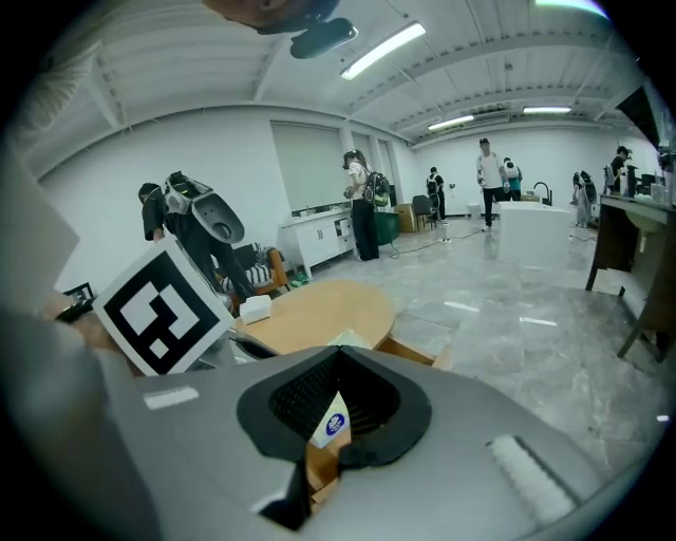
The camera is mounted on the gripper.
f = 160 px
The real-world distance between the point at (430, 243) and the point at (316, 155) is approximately two hundred forty-nine centimetres.
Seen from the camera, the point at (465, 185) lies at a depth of three hundred forty-six centimetres.
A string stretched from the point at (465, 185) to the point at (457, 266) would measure three hundred eighty-one centimetres.
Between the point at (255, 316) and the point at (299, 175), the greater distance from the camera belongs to the point at (299, 175).
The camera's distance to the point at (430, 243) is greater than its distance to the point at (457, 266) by ninety centimetres.
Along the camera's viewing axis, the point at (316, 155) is two hundred fifty-one centimetres out.
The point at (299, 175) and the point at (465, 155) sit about four hundred thirty-five centimetres from each other.
